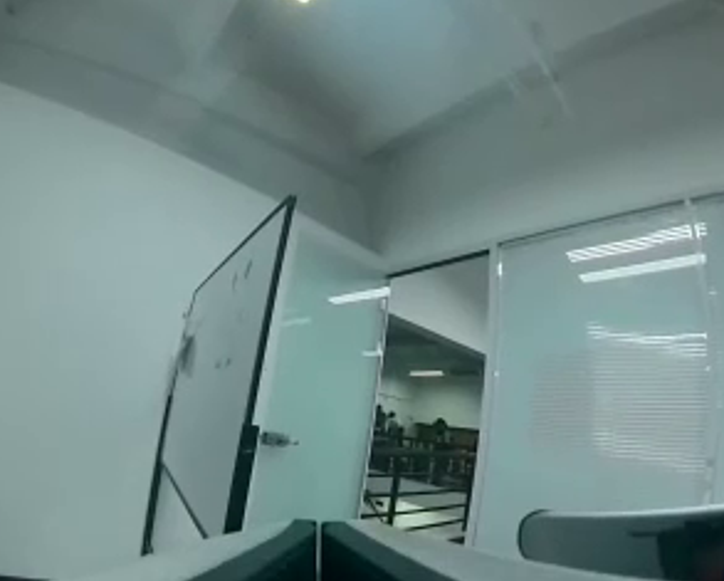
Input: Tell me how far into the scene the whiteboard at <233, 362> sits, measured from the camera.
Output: Depth: 0.910 metres.
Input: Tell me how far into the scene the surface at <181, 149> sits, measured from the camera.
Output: Depth: 2.154 metres.
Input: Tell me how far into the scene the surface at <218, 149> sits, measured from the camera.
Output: Depth: 2.338 metres.
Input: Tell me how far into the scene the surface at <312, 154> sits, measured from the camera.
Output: Depth: 2.880 metres.
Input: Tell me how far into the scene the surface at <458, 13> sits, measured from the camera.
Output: Depth: 2.040 metres.
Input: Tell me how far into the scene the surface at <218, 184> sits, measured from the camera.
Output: Depth: 2.177 metres.
